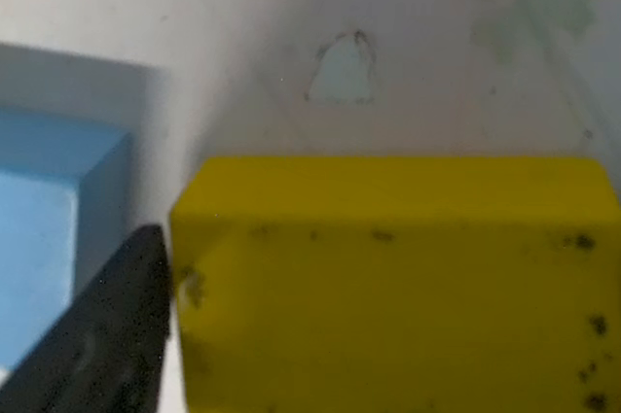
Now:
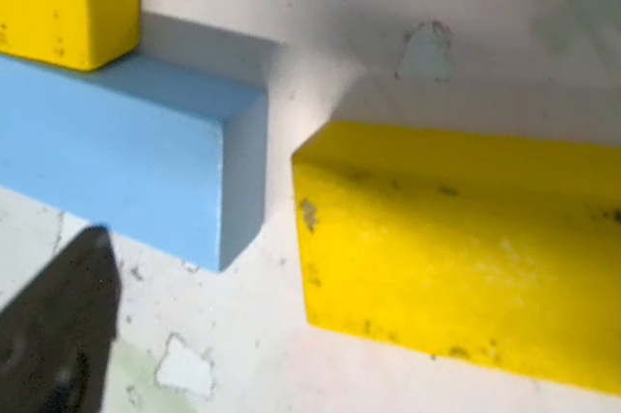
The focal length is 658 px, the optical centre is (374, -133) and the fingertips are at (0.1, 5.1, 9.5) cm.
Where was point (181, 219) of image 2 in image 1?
[9, 317]
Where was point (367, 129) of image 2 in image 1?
[273, 166]
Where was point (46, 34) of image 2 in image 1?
out of view
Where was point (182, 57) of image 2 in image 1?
[4, 96]
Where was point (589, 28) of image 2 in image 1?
[538, 31]
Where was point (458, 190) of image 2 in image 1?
[395, 234]
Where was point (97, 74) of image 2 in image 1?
out of view
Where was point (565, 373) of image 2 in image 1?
out of view
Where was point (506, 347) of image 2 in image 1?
[445, 406]
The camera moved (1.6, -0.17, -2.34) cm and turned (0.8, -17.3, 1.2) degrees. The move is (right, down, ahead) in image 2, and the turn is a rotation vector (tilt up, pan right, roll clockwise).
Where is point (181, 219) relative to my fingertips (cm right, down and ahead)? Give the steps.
Same point in image 1: (9, 317)
Lens distortion: small
Without the rotation = (9, 317) rotated by (-0.8, 17.3, -1.2) degrees = (244, 287)
Shift in y = 287 − 219 = 68 px
Pixels from centre = 287 − (-133) = 420 px
Depth = (focal length × move down − pixels from centre × move ahead) / shift = (658 × (-0.17) − 420 × (-2.34)) / 68 = (-111.86 − (-982.8)) / 68 = 870.94 / 68 = 12.8 cm
Right of the camera ≈ -3.8 cm
Down from the camera ≈ 6.4 cm
Offset = (right, down, depth) − fingertips = (-3.8, 6.4, 12.8) − (0.1, 5.1, 9.5) = (-3.9, 1.3, 3.3) cm
Between the fingers? no
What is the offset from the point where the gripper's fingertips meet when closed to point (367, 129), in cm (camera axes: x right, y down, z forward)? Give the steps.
Same point in image 1: (273, 166)
Lens distortion: small
Without the rotation = (273, 166) rotated by (-0.8, 17.3, -1.2) degrees = (480, 177)
Shift in x = 480 − 367 = 113 px
Pixels from centre = 480 − 374 = 106 px
Depth = (focal length × move right − pixels from centre × move ahead) / shift = (658 × 1.6 − 106 × (-2.34)) / 113 = (1052.8 − (-248.04)) / 113 = 1300.84 / 113 = 11.5 cm
Right of the camera ≈ -0.1 cm
Down from the camera ≈ 4.3 cm
Offset = (right, down, depth) − fingertips = (-0.1, 4.3, 11.5) − (0.1, 5.1, 9.5) = (-0.2, -0.8, 2.0) cm
Between the fingers? no
